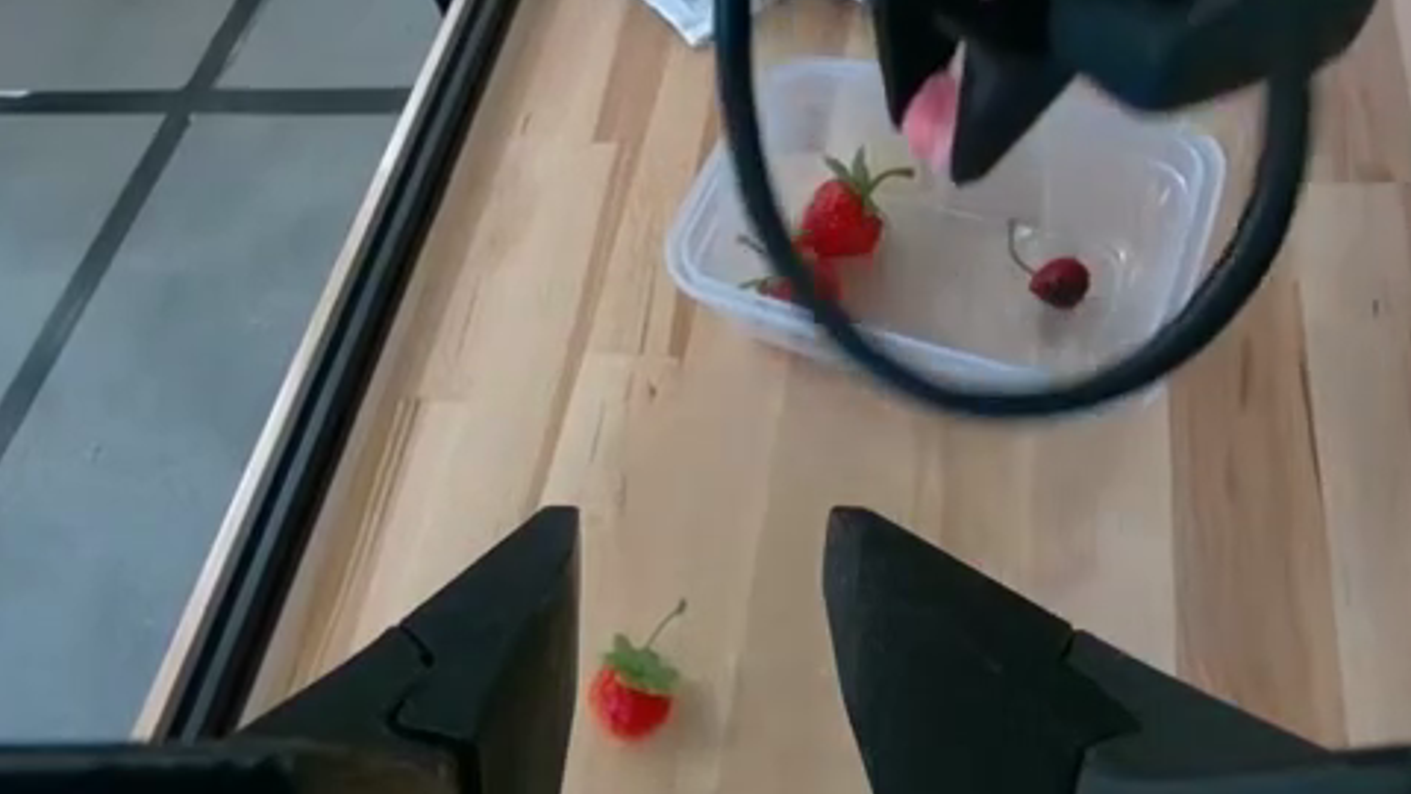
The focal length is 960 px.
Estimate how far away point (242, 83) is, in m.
2.035
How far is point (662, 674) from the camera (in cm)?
32.5
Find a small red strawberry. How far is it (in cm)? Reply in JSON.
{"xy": [636, 680], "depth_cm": 31.9}
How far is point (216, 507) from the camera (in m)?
1.491
